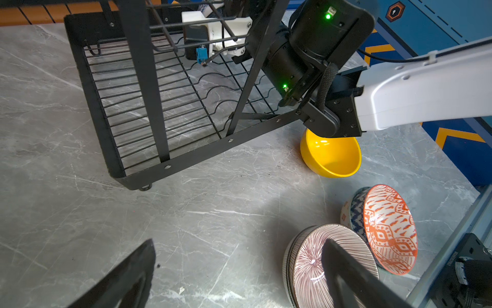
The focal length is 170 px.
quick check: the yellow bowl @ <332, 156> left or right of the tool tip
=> right
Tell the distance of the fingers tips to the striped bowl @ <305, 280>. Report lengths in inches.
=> 8.2
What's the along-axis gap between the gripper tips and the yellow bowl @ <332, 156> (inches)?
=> 9.7
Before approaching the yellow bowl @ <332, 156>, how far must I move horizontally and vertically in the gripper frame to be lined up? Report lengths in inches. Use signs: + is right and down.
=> 7.6, 3.2
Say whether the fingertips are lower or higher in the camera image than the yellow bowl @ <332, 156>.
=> lower
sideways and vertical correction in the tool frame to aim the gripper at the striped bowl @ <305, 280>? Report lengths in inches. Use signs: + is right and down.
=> 3.7, 6.7
